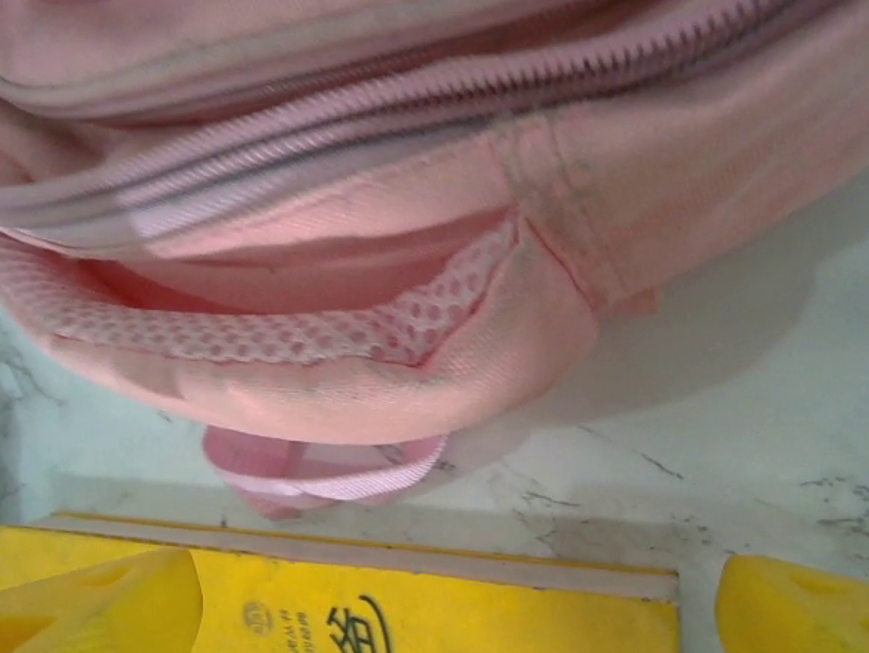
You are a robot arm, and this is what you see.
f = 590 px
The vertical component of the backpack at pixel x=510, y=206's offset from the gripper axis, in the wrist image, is 5.5cm up.
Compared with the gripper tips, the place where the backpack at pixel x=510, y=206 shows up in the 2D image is higher.
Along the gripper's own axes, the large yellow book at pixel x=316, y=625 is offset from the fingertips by 3.6cm left, 5.2cm down and 3.6cm forward.
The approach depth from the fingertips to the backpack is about 2.1cm.
